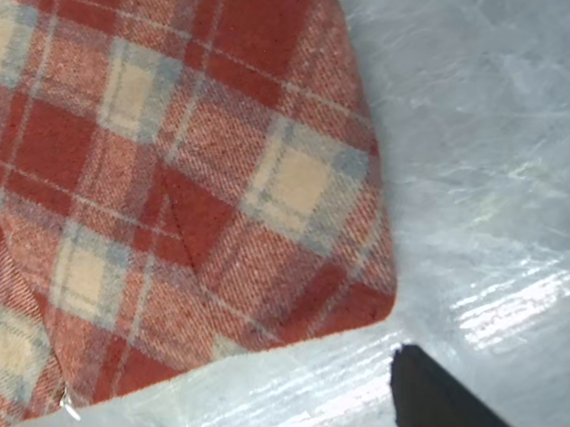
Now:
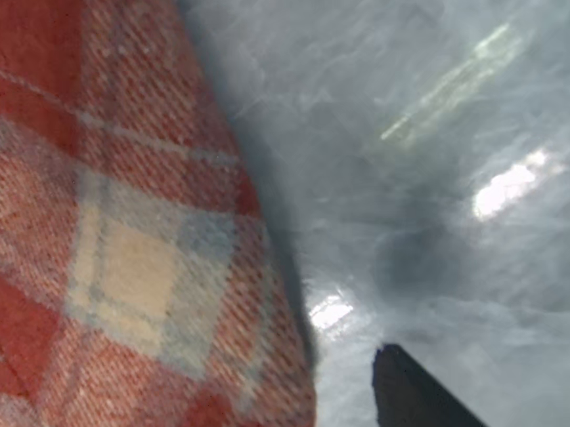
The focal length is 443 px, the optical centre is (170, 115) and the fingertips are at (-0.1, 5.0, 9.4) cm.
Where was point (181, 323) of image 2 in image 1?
[322, 217]
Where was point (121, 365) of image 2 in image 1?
[270, 246]
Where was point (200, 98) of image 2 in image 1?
[359, 85]
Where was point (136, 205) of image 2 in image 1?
[310, 139]
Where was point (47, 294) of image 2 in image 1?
[229, 194]
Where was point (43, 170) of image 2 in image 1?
[243, 117]
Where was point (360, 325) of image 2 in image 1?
[429, 246]
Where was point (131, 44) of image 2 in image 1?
[327, 48]
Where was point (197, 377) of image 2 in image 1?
[325, 254]
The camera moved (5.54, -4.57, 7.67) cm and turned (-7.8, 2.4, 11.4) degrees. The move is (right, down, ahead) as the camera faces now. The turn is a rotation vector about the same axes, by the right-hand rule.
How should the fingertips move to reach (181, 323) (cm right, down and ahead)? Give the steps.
Match in image 1: (322, 217)
Lens distortion: small
With the camera's turn undone = (322, 217) rotated by (7.8, -2.4, -11.4) degrees = (310, 125)
Disparity in y = 125 - 323 = -198 px
Pixels from centre = 125 - 115 = 10 px
Depth = (focal length * move down - pixels from centre * move ahead) / disparity = (443 * (-4.57) - 10 * 7.67) / (-198) = (-2024.51 - 76.7) / (-198) = -2101.21 / (-198) = 10.6 cm
Right of the camera ≈ 0.3 cm
Down from the camera ≈ 4.7 cm
Offset = (right, down, depth) - fingertips = (0.3, 4.7, 10.6) - (-0.1, 5.0, 9.4) = (0.4, -0.3, 1.2) cm
Between the fingers? maybe
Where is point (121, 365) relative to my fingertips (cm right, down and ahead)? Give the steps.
Match in image 1: (270, 246)
Lens distortion: small
With the camera's turn undone = (270, 246) rotated by (7.8, -2.4, -11.4) degrees = (265, 163)
Disparity in y = 163 - 365 = -202 px
Pixels from centre = 163 - 115 = 48 px
Depth = (focal length * move down - pixels from centre * move ahead) / disparity = (443 * (-4.57) - 48 * 7.67) / (-202) = (-2024.51 - 368.16) / (-202) = -2392.67 / (-202) = 11.8 cm
Right of the camera ≈ -1.3 cm
Down from the camera ≈ 6.2 cm
Offset = (right, down, depth) - fingertips = (-1.3, 6.2, 11.8) - (-0.1, 5.0, 9.4) = (-1.2, 1.2, 2.4) cm
Between the fingers? no
